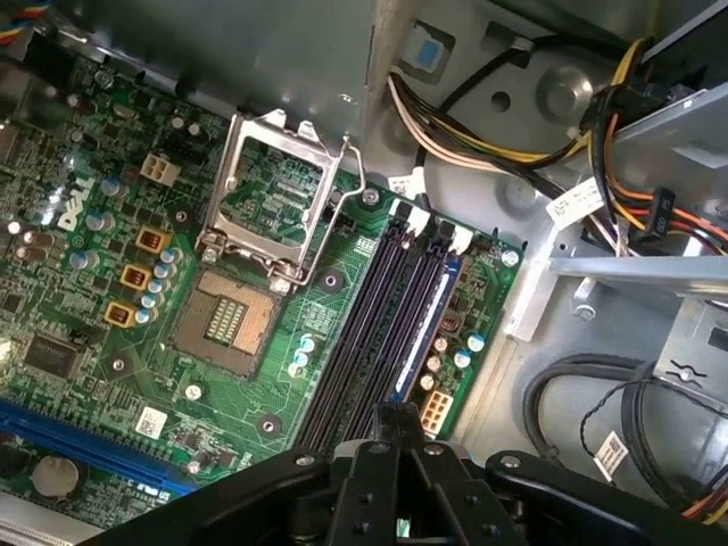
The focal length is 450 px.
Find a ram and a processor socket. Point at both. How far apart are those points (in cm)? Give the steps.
Ram: pixel (440, 298), depth ≈ 19.6 cm
Processor socket: pixel (229, 324), depth ≈ 20.9 cm
Difference in the image plane ≈ 9.7 cm
Depth difference = 20.9 − 19.6 = 1.3 cm
Total distance = √(difference in the image plane² + depth difference²) = √(9.7² + 1.3²) = 9.8 cm
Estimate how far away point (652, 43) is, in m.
0.19
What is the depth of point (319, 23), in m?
0.10
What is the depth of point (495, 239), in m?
0.21
